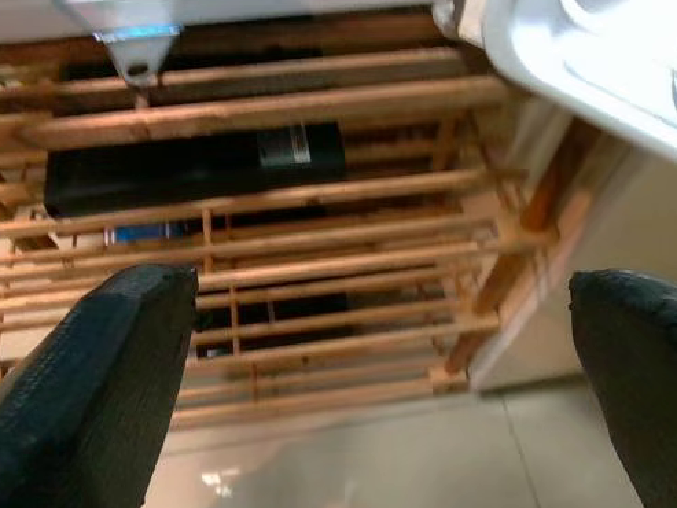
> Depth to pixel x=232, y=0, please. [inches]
About 11.9 in.
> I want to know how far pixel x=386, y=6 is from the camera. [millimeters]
About 327 mm.
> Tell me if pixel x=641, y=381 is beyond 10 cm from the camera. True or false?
False.
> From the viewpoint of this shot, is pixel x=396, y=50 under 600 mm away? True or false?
True.
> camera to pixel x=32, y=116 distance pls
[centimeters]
About 28.8 cm.
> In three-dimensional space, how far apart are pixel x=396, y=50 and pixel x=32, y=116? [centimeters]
About 21.5 cm.
